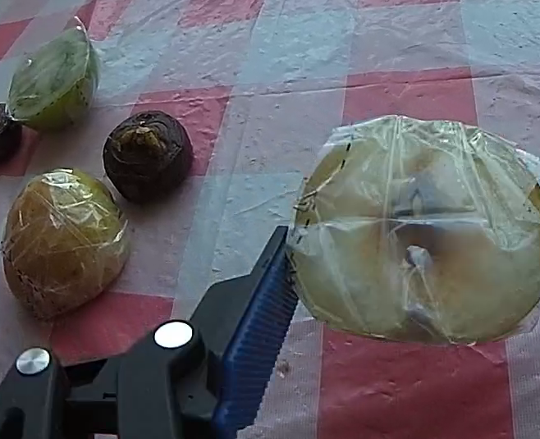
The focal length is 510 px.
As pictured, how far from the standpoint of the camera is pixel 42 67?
9.76 inches

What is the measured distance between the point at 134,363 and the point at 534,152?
0.523 ft

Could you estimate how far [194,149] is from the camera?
0.738 feet

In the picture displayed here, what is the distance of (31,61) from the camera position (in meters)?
0.254

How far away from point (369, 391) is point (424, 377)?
17 millimetres

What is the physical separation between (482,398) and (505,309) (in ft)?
0.170

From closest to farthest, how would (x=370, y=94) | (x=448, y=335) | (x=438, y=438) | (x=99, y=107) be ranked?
(x=448, y=335) < (x=438, y=438) < (x=370, y=94) < (x=99, y=107)

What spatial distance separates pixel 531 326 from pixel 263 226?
10.1 cm

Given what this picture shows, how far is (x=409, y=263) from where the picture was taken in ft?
0.347

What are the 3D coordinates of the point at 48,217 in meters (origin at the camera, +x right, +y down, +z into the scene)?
(-0.087, 0.003, 0.183)

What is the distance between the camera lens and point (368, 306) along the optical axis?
105 mm

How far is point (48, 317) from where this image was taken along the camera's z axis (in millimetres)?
193

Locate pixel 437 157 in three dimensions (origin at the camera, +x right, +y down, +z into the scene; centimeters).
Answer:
(4.0, -1.5, 11.5)

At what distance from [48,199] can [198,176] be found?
66 millimetres

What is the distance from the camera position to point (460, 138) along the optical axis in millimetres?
116

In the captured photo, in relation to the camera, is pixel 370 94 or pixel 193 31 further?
pixel 193 31

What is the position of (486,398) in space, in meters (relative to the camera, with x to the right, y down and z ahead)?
(0.058, 0.055, 0.132)

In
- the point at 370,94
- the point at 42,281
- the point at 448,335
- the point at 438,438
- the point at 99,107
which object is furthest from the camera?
the point at 99,107

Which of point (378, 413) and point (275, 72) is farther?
point (275, 72)

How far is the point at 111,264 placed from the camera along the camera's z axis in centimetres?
19.1

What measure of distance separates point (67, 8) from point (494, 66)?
1.080 ft

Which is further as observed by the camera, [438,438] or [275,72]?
[275,72]

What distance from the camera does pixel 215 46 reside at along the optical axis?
0.874 ft
